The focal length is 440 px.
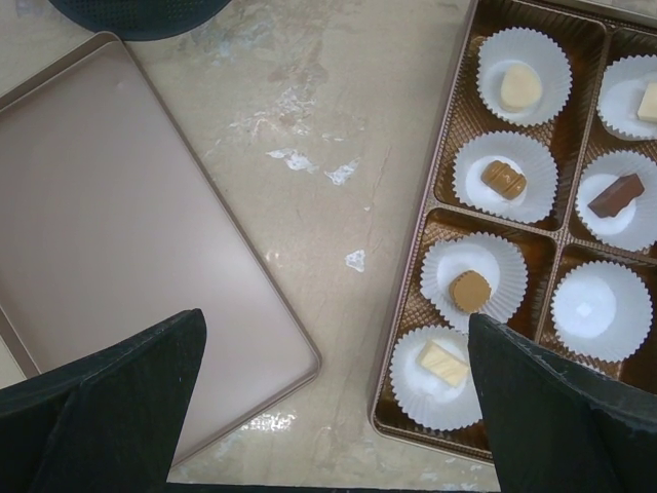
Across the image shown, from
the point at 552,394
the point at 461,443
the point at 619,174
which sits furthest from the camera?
the point at 619,174

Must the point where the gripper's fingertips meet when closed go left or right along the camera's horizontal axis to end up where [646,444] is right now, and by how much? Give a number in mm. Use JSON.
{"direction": "right", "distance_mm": 40}

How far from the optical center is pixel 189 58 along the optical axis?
0.370m

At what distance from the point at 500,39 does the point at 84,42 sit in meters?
0.326

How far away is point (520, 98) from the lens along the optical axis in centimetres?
32.8

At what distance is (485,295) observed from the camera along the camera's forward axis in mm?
324

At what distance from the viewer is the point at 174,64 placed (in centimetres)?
37.1

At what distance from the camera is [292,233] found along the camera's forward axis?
358 millimetres

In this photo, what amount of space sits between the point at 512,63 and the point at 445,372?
9.46 inches

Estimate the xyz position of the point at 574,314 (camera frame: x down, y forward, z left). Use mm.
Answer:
(51, 317, -183)

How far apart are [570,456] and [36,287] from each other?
407mm

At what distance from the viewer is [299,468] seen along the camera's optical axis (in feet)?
1.148

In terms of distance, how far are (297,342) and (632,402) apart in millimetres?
294

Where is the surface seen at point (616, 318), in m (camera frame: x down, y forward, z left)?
(0.055, 0.321, -0.219)

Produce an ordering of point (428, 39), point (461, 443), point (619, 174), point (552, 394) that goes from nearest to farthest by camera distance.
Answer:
point (552, 394) → point (461, 443) → point (619, 174) → point (428, 39)

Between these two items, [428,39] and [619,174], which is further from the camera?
[428,39]

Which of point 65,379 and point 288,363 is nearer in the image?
point 65,379

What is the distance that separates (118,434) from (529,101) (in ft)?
1.113

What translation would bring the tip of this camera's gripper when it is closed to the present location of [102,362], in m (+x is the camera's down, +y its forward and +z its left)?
(0.000, -0.049, 0.051)

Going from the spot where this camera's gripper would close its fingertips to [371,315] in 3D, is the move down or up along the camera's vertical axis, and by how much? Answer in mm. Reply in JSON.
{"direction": "down", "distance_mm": 30}

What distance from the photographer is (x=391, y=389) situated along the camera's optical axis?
312 mm

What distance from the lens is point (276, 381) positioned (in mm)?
352

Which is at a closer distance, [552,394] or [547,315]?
[552,394]

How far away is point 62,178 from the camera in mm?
373

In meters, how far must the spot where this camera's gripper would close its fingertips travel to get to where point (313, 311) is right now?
0.208

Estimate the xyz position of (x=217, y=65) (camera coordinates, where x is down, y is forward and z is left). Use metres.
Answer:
(-0.148, 0.368, 0.091)

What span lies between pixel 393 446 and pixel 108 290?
0.853ft
